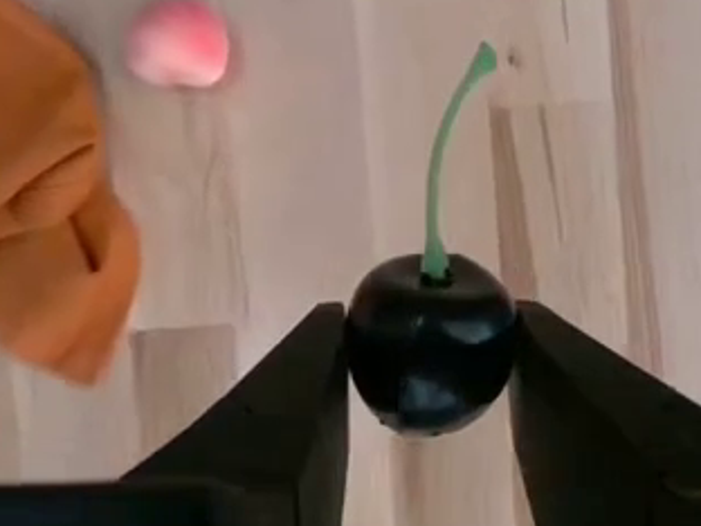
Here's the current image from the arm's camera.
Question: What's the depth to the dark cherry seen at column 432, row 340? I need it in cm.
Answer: It's about 9.5 centimetres away.

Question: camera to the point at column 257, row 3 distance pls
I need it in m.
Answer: Estimated at 0.251 metres.

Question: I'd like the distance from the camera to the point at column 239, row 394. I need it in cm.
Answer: Looks like 7.7 centimetres.

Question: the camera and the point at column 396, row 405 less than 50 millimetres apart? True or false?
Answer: False.

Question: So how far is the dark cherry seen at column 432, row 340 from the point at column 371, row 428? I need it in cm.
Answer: Estimated: 18.2 centimetres.

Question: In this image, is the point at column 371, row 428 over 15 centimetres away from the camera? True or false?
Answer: True.

